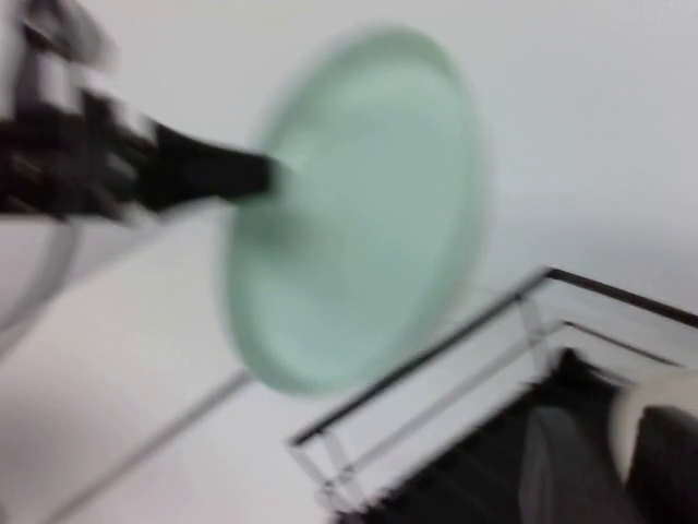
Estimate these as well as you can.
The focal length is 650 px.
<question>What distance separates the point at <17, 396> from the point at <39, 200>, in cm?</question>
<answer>55.5 cm</answer>
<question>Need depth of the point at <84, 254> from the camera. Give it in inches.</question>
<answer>37.9 in</answer>
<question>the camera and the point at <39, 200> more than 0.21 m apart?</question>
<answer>yes</answer>
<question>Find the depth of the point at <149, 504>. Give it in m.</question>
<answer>0.606 m</answer>
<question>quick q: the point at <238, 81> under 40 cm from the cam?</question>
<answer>no</answer>
